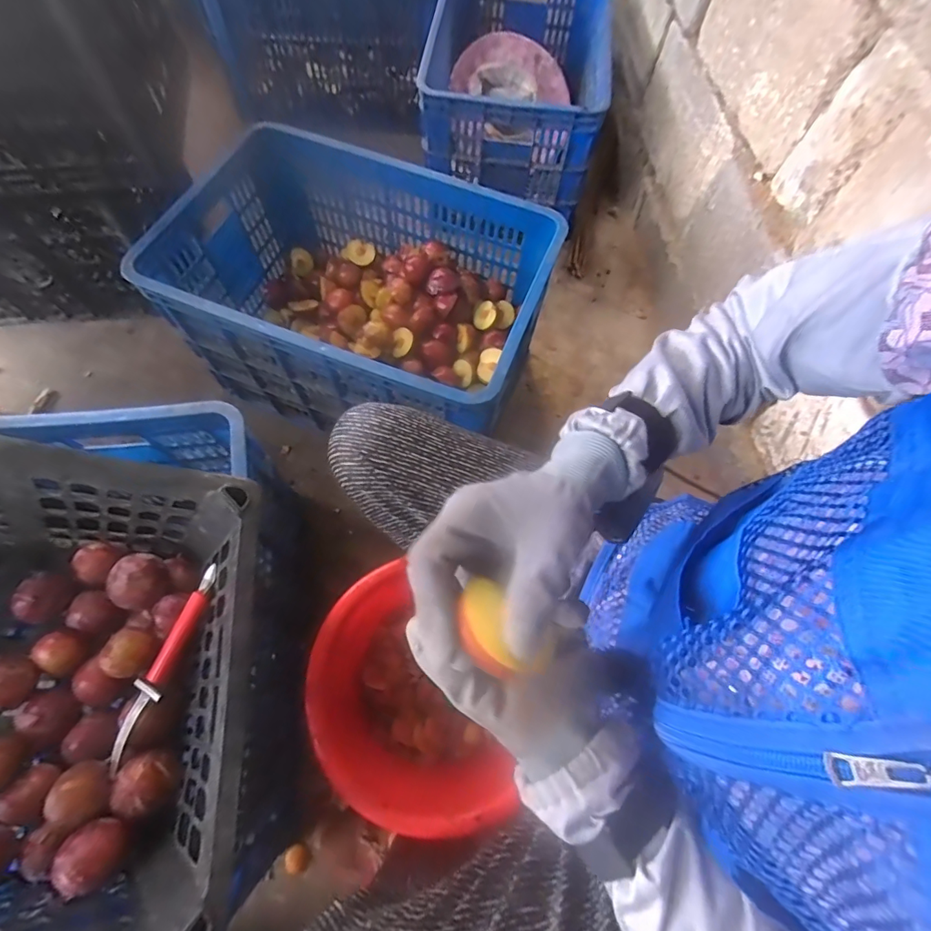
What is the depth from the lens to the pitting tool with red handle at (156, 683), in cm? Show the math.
Opposite edges: (216, 576), (112, 749)
True size parallel to the image plane ~ 21.0 cm
Size in the image = sqrt((216 - 112)**2 + (749 - 576)**2) = 202 px
Focal length ~ 470 px
Depth = focal length * true size / size in the image = 470 * 21.0 / 202 = 48.9 cm
